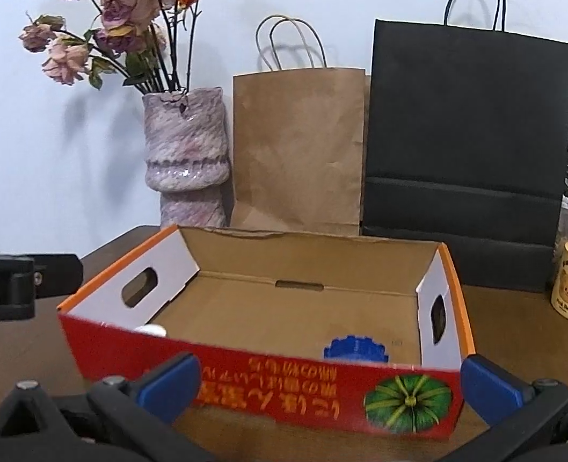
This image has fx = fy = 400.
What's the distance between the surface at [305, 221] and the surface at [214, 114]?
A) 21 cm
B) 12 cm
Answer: A
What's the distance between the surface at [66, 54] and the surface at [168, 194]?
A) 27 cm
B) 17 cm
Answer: A
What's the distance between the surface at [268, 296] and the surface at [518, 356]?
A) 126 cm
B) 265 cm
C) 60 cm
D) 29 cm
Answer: D
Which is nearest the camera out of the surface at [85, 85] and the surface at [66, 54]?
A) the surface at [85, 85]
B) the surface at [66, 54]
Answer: B
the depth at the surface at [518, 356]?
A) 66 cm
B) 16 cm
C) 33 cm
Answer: C
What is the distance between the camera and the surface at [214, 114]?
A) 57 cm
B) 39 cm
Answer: A
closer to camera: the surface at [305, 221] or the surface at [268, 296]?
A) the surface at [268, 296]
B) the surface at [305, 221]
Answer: A
